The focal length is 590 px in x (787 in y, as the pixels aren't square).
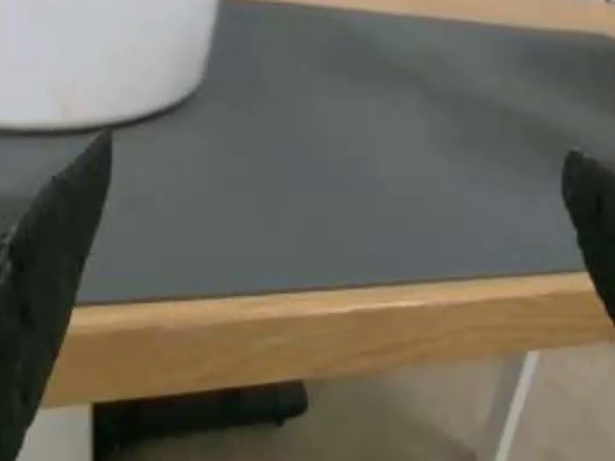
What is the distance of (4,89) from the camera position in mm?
274

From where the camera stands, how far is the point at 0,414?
91mm

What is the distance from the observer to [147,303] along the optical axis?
20.4 centimetres

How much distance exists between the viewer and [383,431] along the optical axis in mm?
1336

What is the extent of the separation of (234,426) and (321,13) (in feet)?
2.79

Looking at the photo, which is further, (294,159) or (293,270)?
(294,159)

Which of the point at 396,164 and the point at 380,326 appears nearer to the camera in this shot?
the point at 380,326

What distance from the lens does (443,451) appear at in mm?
1322

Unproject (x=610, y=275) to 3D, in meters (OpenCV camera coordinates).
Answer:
(0.059, 0.006, 0.115)

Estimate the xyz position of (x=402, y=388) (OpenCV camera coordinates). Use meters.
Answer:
(0.230, 0.285, 1.452)

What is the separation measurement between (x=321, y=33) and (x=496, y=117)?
0.588ft

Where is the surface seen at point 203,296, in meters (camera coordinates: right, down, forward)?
(-0.037, 0.018, 0.211)

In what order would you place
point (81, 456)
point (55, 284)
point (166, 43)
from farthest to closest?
point (81, 456), point (166, 43), point (55, 284)

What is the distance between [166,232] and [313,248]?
61mm

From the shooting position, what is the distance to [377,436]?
1.32 m

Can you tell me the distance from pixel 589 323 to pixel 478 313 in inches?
2.29

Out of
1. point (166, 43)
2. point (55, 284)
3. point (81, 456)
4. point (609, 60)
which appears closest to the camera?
point (55, 284)

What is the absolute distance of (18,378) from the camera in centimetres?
9.5

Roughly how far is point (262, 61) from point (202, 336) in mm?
265

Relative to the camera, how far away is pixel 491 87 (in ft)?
1.60

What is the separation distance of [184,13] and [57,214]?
21.1 cm

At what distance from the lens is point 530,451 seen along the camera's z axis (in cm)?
137.3

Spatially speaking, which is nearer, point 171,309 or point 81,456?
point 171,309
